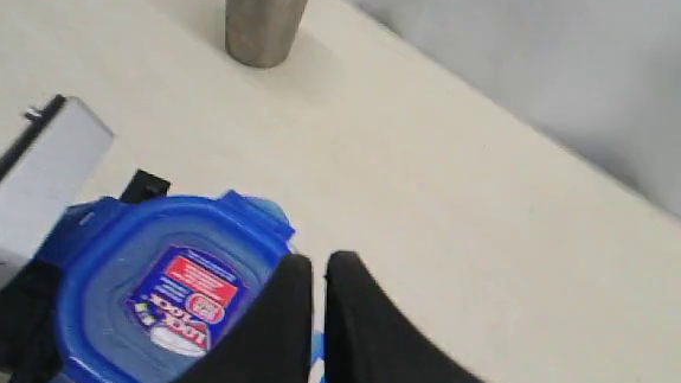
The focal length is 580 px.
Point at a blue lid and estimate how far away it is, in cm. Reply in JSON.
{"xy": [177, 268], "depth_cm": 22.2}
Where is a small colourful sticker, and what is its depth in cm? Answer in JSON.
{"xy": [185, 301], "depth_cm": 21.4}
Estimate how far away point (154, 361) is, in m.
0.200
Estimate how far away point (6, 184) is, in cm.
20.2
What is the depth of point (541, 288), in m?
0.455
